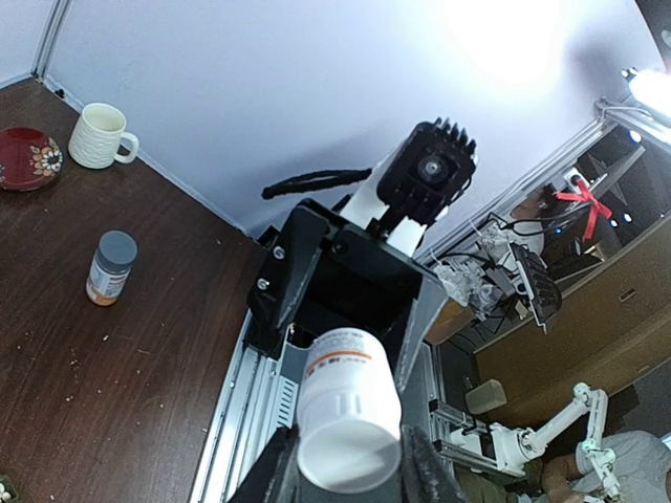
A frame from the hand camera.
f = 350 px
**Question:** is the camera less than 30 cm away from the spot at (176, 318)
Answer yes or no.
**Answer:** No.

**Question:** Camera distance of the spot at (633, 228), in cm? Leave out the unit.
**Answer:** 289.9

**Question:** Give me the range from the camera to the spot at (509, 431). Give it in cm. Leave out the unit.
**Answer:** 87.3

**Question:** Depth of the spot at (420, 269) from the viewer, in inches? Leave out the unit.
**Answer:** 8.1

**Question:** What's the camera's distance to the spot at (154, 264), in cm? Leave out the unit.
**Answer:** 52.1

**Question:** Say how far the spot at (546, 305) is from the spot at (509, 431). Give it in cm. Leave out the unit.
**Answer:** 46.9

